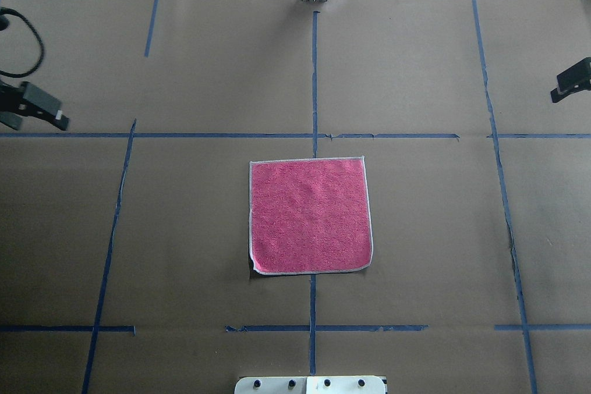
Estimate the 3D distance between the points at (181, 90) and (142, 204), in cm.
28.0
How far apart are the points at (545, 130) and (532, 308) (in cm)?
39.0
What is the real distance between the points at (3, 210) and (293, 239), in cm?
59.2
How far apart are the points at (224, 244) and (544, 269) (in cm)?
63.0
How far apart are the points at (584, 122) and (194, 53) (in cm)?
91.3
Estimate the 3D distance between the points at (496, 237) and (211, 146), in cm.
62.7
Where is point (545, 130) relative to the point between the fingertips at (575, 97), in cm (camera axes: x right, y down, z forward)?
6.1, 2.9, 20.5
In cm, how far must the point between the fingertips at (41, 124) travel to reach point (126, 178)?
21.7
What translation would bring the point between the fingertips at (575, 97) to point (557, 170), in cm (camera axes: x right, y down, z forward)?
6.8, 12.0, 17.3
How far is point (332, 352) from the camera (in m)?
0.74
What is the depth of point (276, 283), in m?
0.79
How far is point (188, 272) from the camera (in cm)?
79.0
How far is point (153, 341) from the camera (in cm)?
74.4
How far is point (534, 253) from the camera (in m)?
0.81
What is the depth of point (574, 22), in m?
1.02
